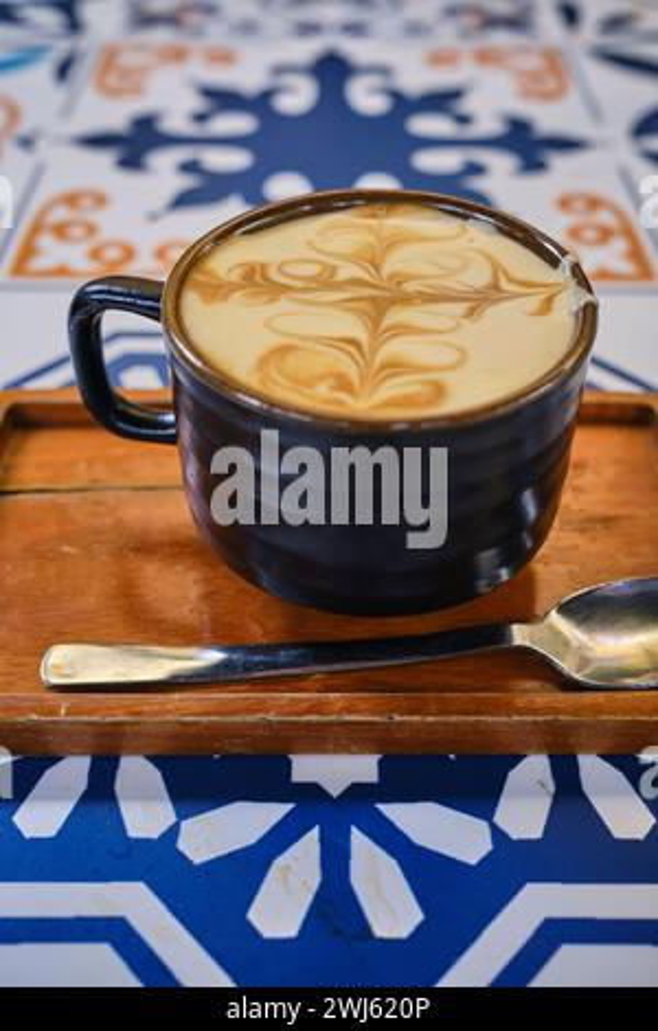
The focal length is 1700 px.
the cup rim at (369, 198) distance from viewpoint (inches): 17.4
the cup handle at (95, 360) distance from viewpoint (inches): 16.5
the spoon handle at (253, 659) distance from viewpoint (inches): 15.0
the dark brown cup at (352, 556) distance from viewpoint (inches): 14.9
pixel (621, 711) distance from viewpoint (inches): 14.7
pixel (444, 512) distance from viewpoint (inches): 14.6
